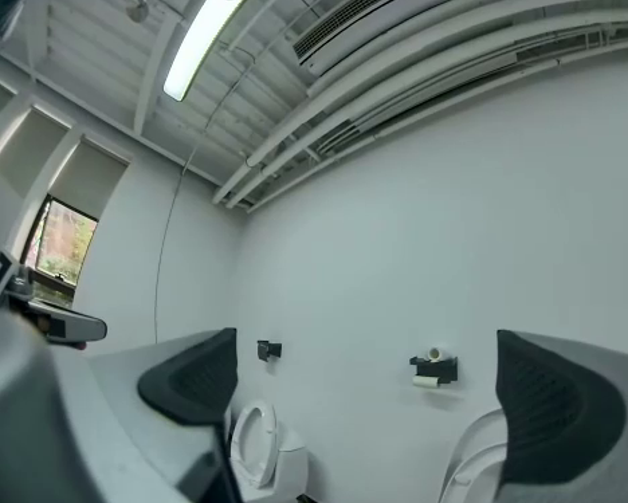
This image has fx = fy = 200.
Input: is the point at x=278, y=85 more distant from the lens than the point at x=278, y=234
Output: no
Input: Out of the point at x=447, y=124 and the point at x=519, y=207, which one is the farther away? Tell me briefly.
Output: The point at x=447, y=124 is more distant.
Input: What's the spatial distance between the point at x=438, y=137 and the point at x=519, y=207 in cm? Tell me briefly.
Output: It comes to 67.4 centimeters.
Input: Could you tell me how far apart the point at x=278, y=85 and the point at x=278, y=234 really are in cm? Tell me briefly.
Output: It comes to 131.9 centimeters.
